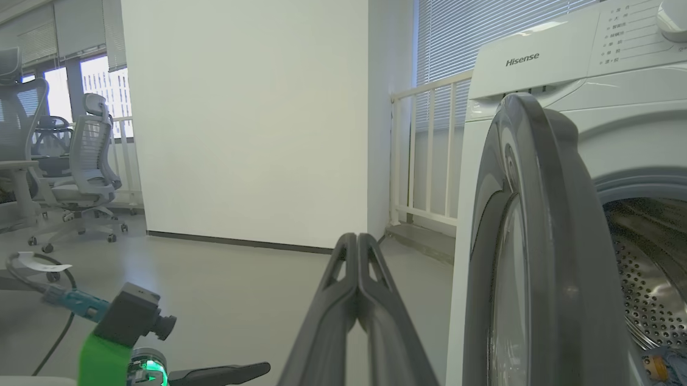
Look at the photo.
### What's the additional depth of point (x=294, y=44) compared with point (x=499, y=59)?
The camera's distance to point (x=294, y=44) is greater than its distance to point (x=499, y=59) by 3.8 ft.

### Distance of point (x=363, y=216) from the lens?
In camera coordinates, point (x=363, y=216) has a depth of 5.4 ft.

### Let me know the depth of point (x=183, y=59).
The image puts point (x=183, y=59) at a depth of 5.9 ft.

### Give me the depth of point (x=662, y=179).
Looking through the camera, point (x=662, y=179) is about 0.9 ft away.

